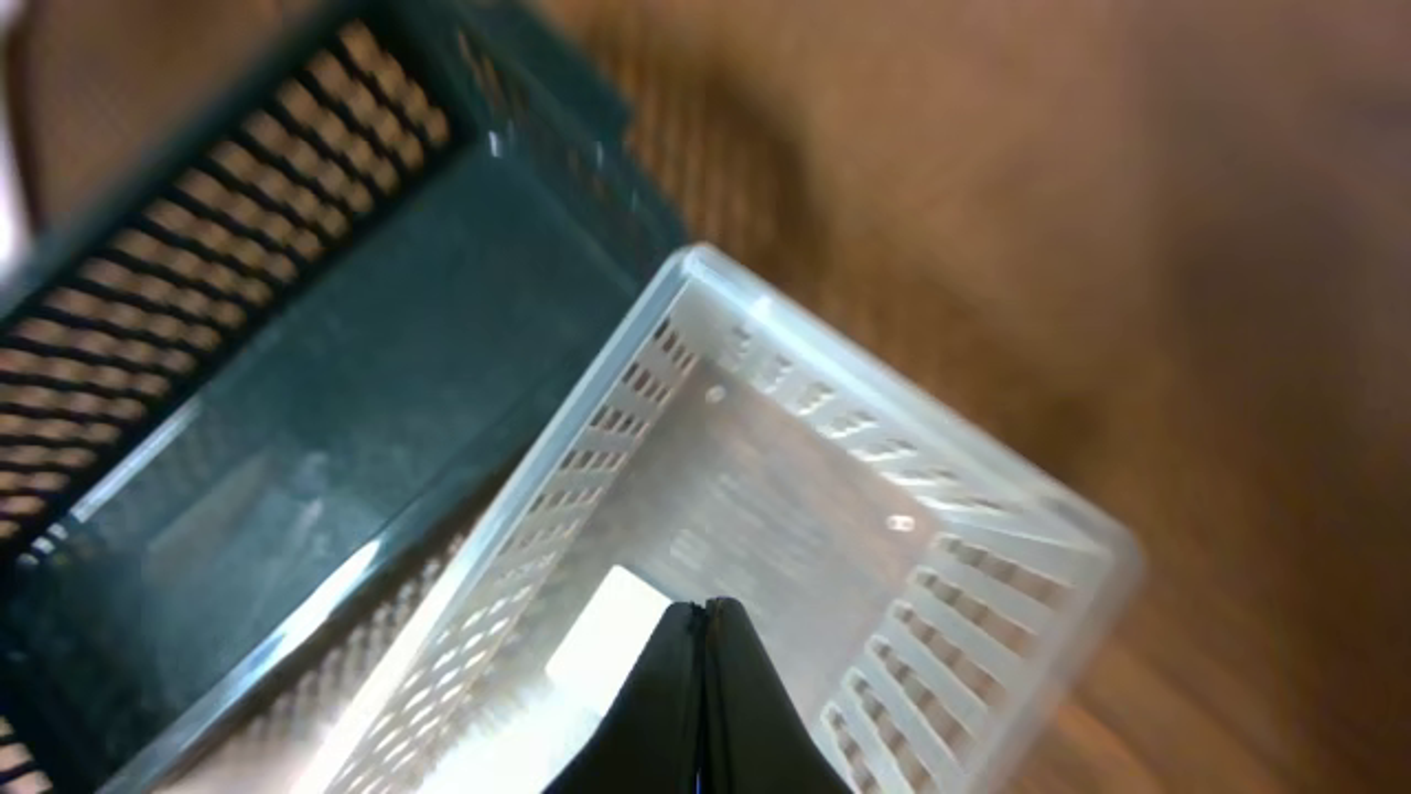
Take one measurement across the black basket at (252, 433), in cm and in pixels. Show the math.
True size ~ 12.8 cm
Edge pixels: (99, 212), (412, 550)
Apparent size = sqrt((412 - 99)**2 + (550 - 212)**2) = 461 px
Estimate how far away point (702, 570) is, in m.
0.25
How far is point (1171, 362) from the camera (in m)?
0.25
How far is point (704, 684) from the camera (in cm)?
7.4
